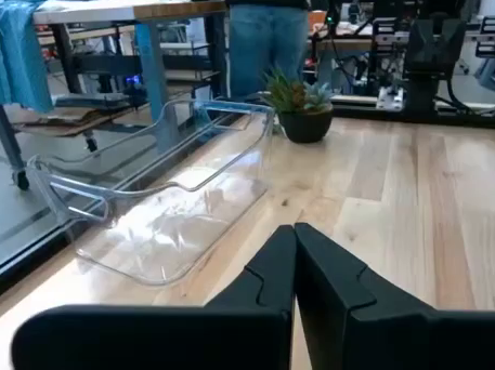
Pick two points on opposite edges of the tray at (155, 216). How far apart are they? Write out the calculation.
Actual span ≈ 30.3 cm
Edges: (68, 233), (267, 153)
Span in pixels = √((267 − 68)² + (233 − 153)²) = 214 px
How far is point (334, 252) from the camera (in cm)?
8.3
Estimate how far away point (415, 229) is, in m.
0.373
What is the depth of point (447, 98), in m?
0.683
